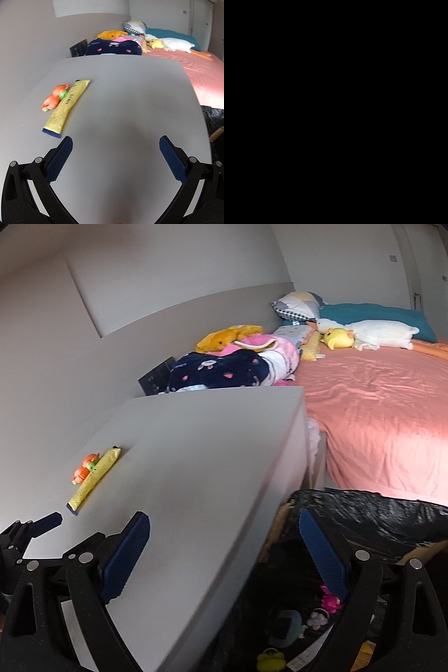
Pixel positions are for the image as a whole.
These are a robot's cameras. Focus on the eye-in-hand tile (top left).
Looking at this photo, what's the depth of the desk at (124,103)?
Around 19.7 centimetres.
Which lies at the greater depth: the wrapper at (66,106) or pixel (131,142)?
The wrapper at (66,106).
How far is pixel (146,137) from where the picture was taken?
Around 14.9 centimetres.
